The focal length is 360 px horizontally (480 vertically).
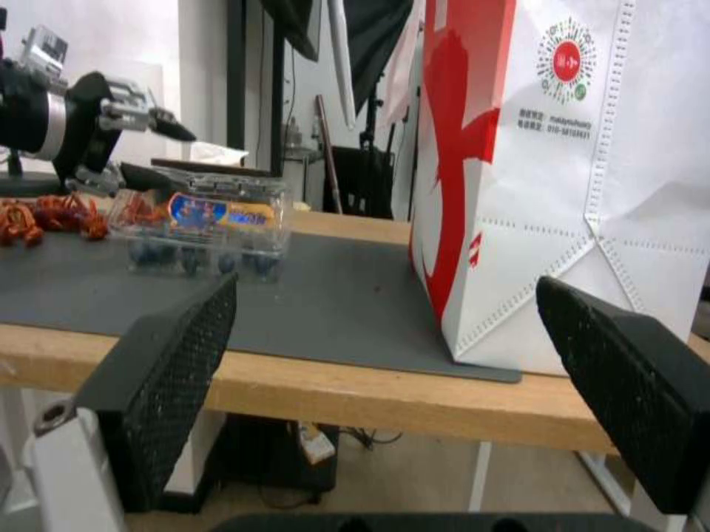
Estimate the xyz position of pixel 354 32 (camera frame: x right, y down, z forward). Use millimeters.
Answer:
(-6, -652, 1310)

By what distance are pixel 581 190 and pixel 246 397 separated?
270 mm

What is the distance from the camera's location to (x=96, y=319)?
1.038 feet

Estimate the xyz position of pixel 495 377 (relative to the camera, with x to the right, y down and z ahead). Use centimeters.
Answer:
(11.0, 6.4, 28.3)

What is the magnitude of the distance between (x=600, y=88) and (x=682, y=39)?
0.06 meters

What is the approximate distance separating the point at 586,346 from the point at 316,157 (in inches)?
91.33

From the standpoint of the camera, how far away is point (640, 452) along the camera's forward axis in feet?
0.26

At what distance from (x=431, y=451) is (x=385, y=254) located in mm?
1056

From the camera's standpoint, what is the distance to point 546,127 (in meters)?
0.26

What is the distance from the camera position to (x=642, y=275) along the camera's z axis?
0.891 feet

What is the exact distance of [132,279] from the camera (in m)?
0.41

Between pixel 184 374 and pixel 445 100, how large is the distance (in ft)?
1.01

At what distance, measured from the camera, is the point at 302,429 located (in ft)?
4.28

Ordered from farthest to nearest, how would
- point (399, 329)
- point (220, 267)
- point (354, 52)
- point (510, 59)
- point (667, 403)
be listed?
1. point (354, 52)
2. point (220, 267)
3. point (399, 329)
4. point (510, 59)
5. point (667, 403)

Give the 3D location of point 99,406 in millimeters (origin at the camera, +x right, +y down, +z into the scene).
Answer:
(-49, 20, 68)

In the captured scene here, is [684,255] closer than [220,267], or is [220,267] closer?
[684,255]

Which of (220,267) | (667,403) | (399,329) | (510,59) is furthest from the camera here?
(220,267)

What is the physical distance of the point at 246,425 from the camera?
1.34 meters

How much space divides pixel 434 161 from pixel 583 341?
10.93 inches

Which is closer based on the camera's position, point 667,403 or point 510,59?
point 667,403

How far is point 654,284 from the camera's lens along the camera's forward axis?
10.72 inches

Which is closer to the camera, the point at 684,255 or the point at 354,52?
the point at 684,255

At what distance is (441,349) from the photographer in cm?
31.6
